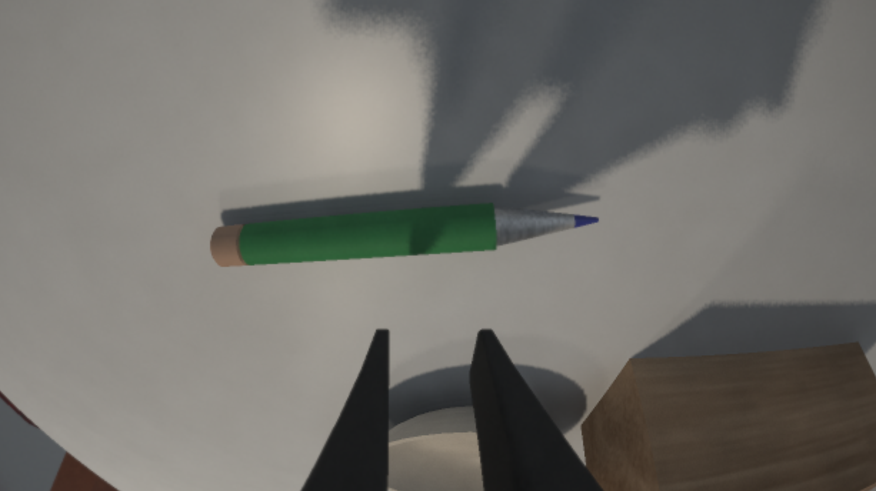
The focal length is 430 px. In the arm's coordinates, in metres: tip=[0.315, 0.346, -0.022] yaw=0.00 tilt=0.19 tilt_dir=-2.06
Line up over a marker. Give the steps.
Marker: at (385, 234)
Spot straight below the gripper: (435, 245)
Error right in the image ≈ -0.013 m
Error up in the image ≈ 0.011 m
Image right, in the arm's axes = (cos(yaw), sin(yaw)) = (cos(0.00), sin(0.00)) = (1.000, 0.000)
Image up, in the arm's axes = (-sin(yaw), cos(yaw)) = (0.000, 1.000)
Move = error right × image right + error up × image up = -0.013 × (1.000, 0.000) + 0.011 × (0.000, 1.000) = (-0.013, 0.011) m
New position = tip + move = (0.315, 0.346) + (-0.013, 0.011) = (0.302, 0.357) m
Length of the move = √((-0.013)² + 0.011²) = 0.017 m
Lined up to begin with (within 0.02 m)? 0.017 < 0.02, so yes
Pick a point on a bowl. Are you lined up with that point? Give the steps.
Bowl: at (436, 458)
Spot straight below the gripper: (435, 245)
Error right in the image ≈ 0.015 m
Error up in the image ≈ -0.142 m
Image right, in the arm's axes = (cos(yaw), sin(yaw)) = (cos(0.00), sin(0.00)) = (1.000, 0.000)
Image up, in the arm's axes = (-sin(yaw), cos(yaw)) = (0.000, 1.000)
Move = error right × image right + error up × image up = 0.015 × (1.000, 0.000) + (-0.142) × (0.000, 1.000) = (0.015, -0.142) m
New position = tip + move = (0.315, 0.346) + (0.015, -0.142) = (0.330, 0.204) m
Length of the move = √(0.015² + (-0.142)²) = 0.143 m
Lined up (within 0.02 m)? 0.143 ≥ 0.02, so no
